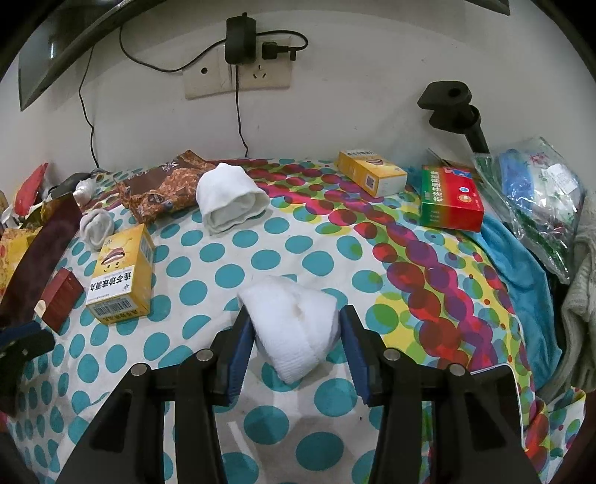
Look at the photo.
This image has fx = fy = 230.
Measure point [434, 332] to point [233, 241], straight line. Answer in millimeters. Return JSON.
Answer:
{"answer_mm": 184}
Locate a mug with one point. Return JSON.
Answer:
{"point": null}
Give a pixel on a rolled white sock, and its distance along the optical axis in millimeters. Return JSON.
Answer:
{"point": [293, 324], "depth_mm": 100}
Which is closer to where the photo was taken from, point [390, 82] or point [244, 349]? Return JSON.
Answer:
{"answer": "point [244, 349]"}
